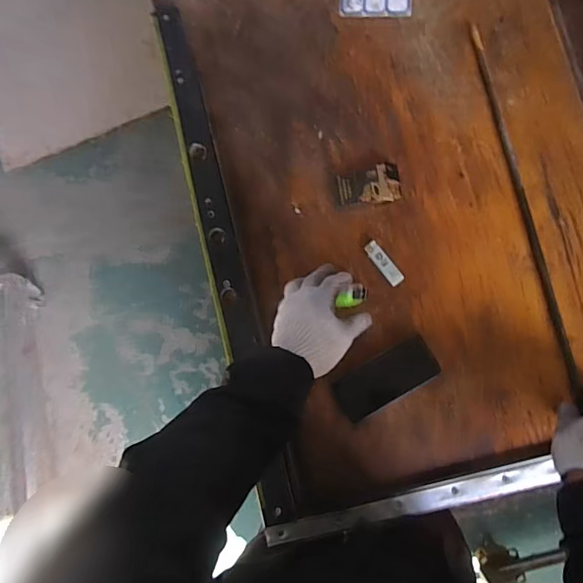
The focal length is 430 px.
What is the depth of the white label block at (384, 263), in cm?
67.8
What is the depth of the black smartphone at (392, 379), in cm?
66.1
